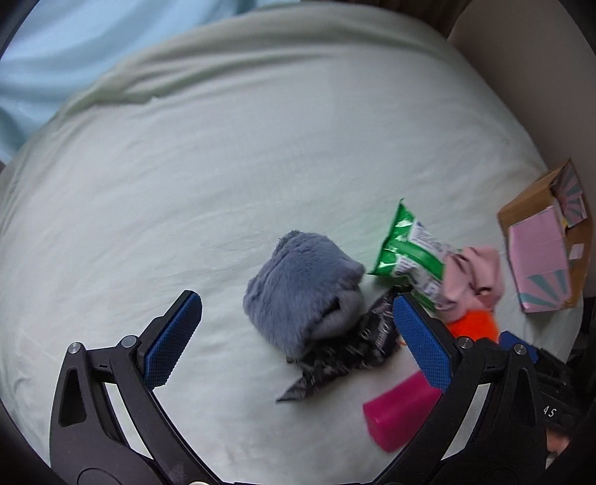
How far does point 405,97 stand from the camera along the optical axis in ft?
0.880

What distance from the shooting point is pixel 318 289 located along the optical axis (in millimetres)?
122

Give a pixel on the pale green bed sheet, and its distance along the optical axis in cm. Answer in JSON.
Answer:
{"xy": [224, 168], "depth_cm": 21.0}

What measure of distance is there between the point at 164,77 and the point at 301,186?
0.266 metres

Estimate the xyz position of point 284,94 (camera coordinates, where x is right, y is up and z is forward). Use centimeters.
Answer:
(-1.6, 16.9, 24.6)

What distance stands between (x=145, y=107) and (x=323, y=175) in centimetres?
26.1

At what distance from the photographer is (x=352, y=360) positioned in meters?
0.143

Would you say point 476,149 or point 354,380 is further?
point 476,149

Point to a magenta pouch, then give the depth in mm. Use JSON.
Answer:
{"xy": [399, 414], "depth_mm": 128}

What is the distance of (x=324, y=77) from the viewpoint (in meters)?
0.262

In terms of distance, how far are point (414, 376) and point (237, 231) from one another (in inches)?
8.40

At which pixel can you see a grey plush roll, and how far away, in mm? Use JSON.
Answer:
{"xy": [302, 287], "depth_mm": 126}

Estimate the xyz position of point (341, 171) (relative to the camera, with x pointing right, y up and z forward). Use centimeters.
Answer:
(4.3, 6.0, 22.0)

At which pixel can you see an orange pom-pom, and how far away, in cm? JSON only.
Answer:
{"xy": [473, 325], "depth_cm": 14.5}

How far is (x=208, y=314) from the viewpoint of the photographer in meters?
0.171

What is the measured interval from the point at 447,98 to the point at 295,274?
15.75 inches

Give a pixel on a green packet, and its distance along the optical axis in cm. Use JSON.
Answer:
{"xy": [410, 250], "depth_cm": 17.2}

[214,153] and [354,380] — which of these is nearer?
[354,380]

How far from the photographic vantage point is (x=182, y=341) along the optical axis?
3.28 inches

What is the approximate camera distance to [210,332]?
0.167 meters

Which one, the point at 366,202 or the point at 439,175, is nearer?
the point at 366,202

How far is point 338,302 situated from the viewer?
12.2cm

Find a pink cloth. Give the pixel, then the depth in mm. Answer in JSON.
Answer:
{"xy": [473, 276], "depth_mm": 161}
